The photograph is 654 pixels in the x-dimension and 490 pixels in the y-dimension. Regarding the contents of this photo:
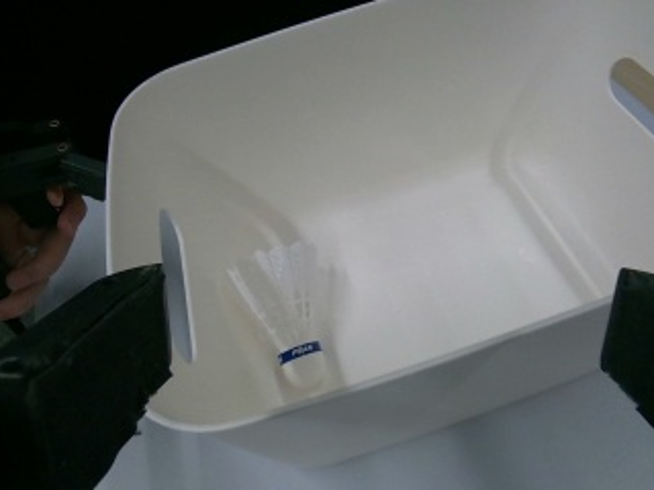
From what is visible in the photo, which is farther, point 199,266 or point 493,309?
point 493,309

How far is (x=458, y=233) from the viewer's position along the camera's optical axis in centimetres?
31.4

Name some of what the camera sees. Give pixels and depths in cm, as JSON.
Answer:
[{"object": "white shuttlecock", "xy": [289, 307], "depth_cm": 29.2}]

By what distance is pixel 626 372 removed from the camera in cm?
7.6

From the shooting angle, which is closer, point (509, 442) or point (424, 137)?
point (509, 442)

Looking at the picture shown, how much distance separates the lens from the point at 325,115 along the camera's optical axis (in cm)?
26.9

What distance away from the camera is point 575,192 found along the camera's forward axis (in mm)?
297

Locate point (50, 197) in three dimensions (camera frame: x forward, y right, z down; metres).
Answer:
(0.250, -0.154, -0.027)

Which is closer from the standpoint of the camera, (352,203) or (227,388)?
(227,388)

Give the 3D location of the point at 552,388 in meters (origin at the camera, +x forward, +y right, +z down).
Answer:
(0.249, 0.129, 0.082)

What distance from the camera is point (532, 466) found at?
0.757ft

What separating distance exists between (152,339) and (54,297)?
31.2cm

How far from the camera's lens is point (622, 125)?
0.818 feet

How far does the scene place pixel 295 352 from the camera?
27.7 cm

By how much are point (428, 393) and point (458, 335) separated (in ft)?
0.419

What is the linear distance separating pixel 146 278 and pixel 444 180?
0.954 feet

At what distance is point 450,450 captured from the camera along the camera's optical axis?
24.1 cm

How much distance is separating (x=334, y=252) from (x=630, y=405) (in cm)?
20.0
